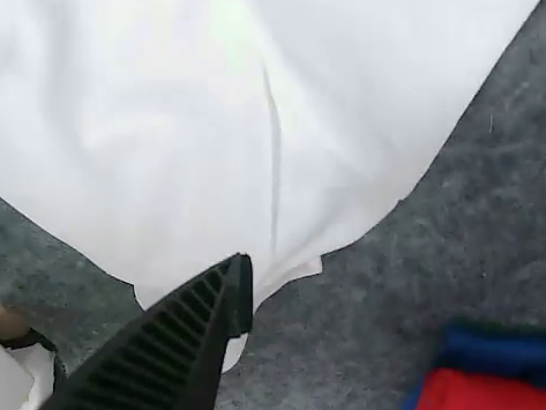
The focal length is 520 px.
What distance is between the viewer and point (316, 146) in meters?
0.190

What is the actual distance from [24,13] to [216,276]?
11.9 centimetres

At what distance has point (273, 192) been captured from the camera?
0.200 m

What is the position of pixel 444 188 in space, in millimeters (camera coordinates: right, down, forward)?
(65, -6, 194)

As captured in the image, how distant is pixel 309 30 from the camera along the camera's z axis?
0.170 meters

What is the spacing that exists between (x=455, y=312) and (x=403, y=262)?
0.113 ft

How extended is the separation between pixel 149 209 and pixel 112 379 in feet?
0.404

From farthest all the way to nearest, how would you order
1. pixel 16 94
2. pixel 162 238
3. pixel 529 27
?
pixel 162 238, pixel 16 94, pixel 529 27

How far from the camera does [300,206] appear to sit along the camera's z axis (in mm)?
202

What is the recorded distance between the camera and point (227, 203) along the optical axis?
0.204 m

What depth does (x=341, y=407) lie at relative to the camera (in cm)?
25.3

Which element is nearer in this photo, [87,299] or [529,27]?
[529,27]

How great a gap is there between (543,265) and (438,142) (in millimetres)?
70

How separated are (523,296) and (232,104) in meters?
0.142

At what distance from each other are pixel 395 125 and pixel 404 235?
4.6 centimetres

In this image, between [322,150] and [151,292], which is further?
[151,292]

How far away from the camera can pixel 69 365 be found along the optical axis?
248 mm

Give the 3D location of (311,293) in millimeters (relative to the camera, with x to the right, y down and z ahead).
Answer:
(16, 38, 222)

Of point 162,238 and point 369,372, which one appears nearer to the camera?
point 162,238

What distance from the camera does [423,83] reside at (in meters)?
0.176

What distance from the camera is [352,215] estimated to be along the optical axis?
0.202m

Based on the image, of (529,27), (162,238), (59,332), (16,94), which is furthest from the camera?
(59,332)

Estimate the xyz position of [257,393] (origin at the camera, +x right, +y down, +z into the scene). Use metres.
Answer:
(-0.007, 0.089, 0.252)
